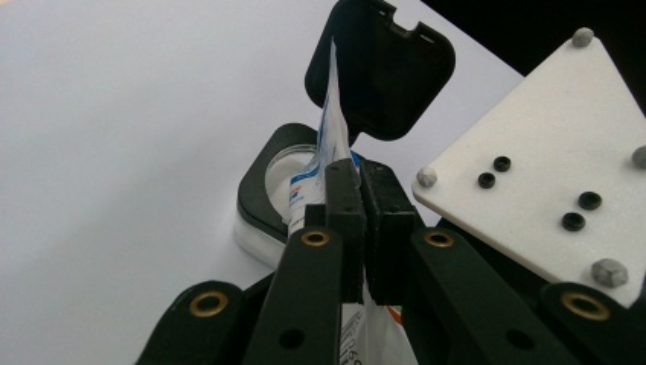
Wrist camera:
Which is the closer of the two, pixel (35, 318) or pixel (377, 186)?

pixel (377, 186)

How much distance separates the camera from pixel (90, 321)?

Depth: 20.4 cm.

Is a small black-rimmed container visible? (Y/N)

Y.

